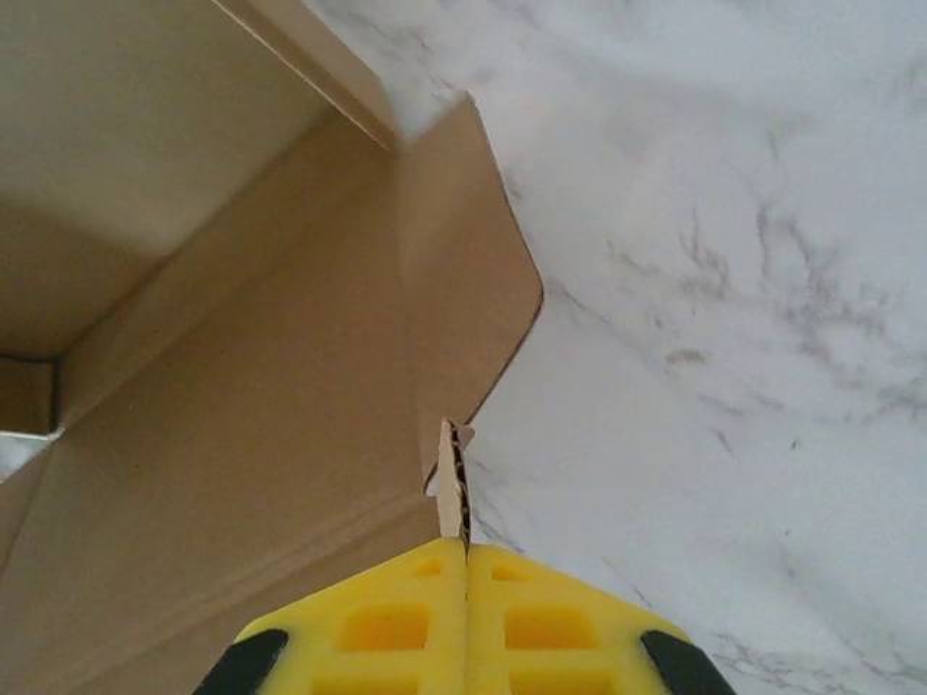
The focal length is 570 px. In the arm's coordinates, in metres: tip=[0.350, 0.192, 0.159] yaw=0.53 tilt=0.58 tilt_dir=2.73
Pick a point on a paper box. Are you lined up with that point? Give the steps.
Paper box: at (248, 436)
Where the gripper would land: (600, 452)
Gap right in the image ≈ -0.146 m
Gap up in the image ≈ 0.003 m
Image right, in the arm's axes = (cos(yaw), sin(yaw)) = (cos(0.53), sin(0.53)) = (0.863, 0.506)
Image up, in the arm's axes = (-sin(yaw), cos(yaw)) = (-0.506, 0.863)
Move = gap right * image right + gap up * image up = -0.146 * (0.863, 0.506) + 0.003 * (-0.506, 0.863) = (-0.128, -0.071) m
Goal = tip + move = (0.350, 0.192) + (-0.128, -0.071) = (0.222, 0.121) m
Length of the move = sqrt((-0.128)^2 + (-0.071)^2) = 0.146 m
Lined up (within 0.02 m)? 0.146 >= 0.02, so no
